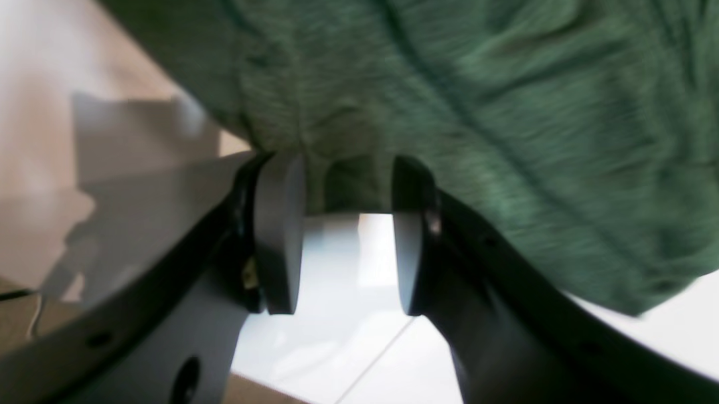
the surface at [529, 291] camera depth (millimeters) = 66
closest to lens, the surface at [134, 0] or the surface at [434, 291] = surface at [434, 291]
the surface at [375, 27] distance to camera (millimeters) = 126
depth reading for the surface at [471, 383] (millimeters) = 76
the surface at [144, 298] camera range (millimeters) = 62
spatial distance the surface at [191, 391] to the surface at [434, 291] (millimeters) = 56
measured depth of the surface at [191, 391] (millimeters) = 69
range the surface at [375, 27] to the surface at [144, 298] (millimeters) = 108
